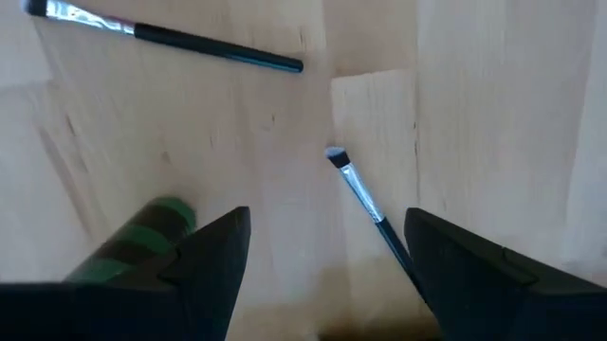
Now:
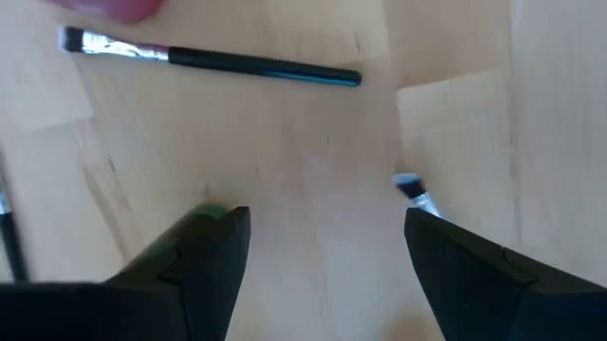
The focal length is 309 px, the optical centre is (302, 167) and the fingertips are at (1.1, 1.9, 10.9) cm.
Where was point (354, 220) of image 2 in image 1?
[292, 185]
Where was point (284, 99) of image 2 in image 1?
[239, 80]
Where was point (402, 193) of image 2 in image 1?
[331, 163]
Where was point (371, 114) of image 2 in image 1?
[310, 97]
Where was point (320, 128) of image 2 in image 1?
[268, 106]
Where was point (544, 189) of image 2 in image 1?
[437, 166]
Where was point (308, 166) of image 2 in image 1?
[257, 138]
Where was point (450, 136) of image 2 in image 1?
[371, 119]
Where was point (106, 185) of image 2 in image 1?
[63, 145]
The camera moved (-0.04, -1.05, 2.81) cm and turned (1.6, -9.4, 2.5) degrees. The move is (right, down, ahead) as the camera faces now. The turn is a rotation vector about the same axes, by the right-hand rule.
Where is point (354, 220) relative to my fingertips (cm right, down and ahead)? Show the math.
Same point in image 1: (292, 185)
Lens distortion: small
With the camera's turn undone = (292, 185) rotated by (-1.6, 9.4, -2.5) degrees = (344, 193)
Disparity in y = 193 - 220 = -27 px
Pixels from centre = 193 - 167 = 26 px
Depth = (focal length × move down - pixels from centre × move ahead) / disparity = (309 × (-1.05) - 26 × 2.81) / (-27) = (-324.45 - 73.06) / (-27) = -397.51 / (-27) = 14.7 cm
Right of the camera = (x - centre x) × depth / focal length = (354 - 302) × 14.7 / 309 = 2.5 cm
Down from the camera = (y - centre y) × depth / focal length = (220 - 167) × 14.7 / 309 = 2.5 cm
From the fingertips = (right, down, depth) - fingertips = (2.5, 2.5, 14.7) - (1.1, 1.9, 10.9) = (1.4, 0.6, 3.8) cm
If I closed now, would that point be between the fingertips? no
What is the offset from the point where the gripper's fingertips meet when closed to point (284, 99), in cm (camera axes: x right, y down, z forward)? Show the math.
Same point in image 1: (239, 80)
Lens distortion: small
With the camera's turn undone = (239, 80) rotated by (-1.6, 9.4, -2.5) degrees = (287, 93)
Disparity in y = 93 - 99 = -6 px, too small to triangulate
Depth ≈ 13.7 cm
Right of the camera = (x - centre x) × depth / focal length = (284 - 302) × 13.7 / 309 = -0.8 cm
Down from the camera = (y - centre y) × depth / focal length = (99 - 167) × 13.7 / 309 = -3.0 cm
From the fingertips = (right, down, depth) - fingertips = (-0.8, -3.0, 13.7) - (1.1, 1.9, 10.9) = (-1.9, -4.9, 2.8) cm
If I closed now, would that point be between the fingertips? no
